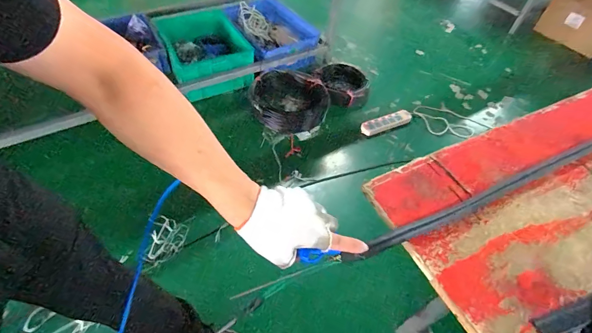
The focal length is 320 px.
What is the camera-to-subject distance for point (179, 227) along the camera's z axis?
4.116 feet

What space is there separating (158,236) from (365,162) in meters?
0.957

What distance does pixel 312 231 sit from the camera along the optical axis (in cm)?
42.7

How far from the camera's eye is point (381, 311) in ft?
3.485

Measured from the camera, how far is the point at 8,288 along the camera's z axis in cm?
45.2

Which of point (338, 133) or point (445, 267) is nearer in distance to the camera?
point (445, 267)

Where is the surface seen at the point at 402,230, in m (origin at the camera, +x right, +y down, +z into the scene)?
(0.155, 0.093, 0.474)

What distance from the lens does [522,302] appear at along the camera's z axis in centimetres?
42.3

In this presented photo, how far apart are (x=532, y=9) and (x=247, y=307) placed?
103.10 inches

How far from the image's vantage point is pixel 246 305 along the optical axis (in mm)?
1120

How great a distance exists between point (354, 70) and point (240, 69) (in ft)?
2.214

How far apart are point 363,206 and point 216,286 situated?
0.701m

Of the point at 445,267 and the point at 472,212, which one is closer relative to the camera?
the point at 445,267

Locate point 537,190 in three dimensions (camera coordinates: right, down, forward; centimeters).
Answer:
(39.3, 3.9, 53.0)

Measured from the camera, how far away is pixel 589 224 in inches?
19.44

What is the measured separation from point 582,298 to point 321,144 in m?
1.270

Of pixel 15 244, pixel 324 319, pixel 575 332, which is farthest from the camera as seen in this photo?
pixel 324 319

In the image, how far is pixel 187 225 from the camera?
4.135 feet

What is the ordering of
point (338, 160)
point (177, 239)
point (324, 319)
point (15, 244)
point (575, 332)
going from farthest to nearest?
point (338, 160), point (177, 239), point (324, 319), point (15, 244), point (575, 332)

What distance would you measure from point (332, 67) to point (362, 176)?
796 mm

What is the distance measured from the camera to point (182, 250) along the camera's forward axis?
120.8 centimetres

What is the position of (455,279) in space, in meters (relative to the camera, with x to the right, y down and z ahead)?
(0.213, 0.151, 0.436)

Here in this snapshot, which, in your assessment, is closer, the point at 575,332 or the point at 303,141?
the point at 575,332
